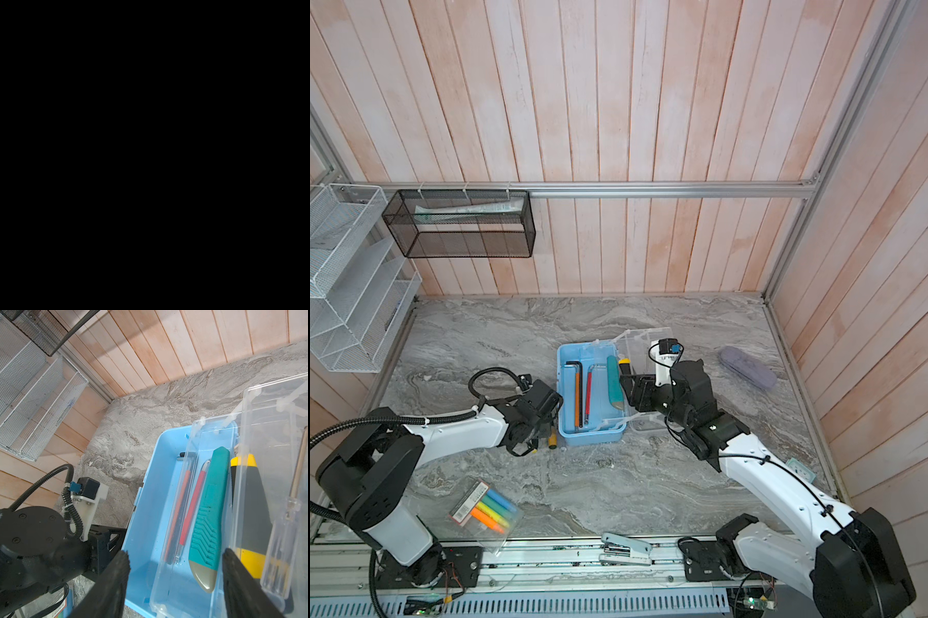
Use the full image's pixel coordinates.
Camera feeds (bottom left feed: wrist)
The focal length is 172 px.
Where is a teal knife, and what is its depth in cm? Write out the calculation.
Location: (210, 513)
Endpoints: (196, 517), (221, 520)
Size in pixels = √((221 − 196)² + (520 − 517)²) = 25 px
True size ≈ 2.9 cm
Depth = focal length × true size ÷ size in pixels = 172 × 2.9 ÷ 25 = 20.0 cm
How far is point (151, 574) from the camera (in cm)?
29.3
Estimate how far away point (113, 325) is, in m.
0.533
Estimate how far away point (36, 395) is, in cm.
57.9
